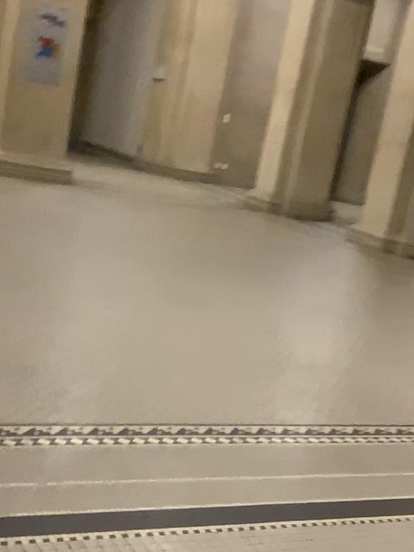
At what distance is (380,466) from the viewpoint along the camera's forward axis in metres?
3.60

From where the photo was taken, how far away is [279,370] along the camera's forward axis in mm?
4663

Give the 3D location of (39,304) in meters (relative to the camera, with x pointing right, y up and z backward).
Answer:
(-0.89, -0.16, -4.97)

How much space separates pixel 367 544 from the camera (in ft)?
9.55

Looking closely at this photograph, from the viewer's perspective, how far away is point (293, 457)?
138 inches

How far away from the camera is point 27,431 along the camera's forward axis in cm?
327

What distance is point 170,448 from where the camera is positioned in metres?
3.37

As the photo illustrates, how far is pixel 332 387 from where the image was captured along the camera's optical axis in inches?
178

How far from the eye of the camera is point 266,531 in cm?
285

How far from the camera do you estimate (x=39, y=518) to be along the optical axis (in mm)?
2632
